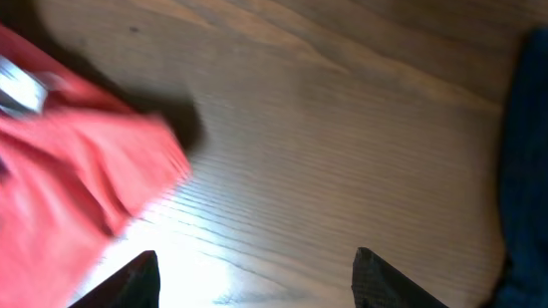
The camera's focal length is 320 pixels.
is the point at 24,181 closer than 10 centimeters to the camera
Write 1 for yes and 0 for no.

0

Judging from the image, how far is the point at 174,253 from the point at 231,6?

195 millimeters

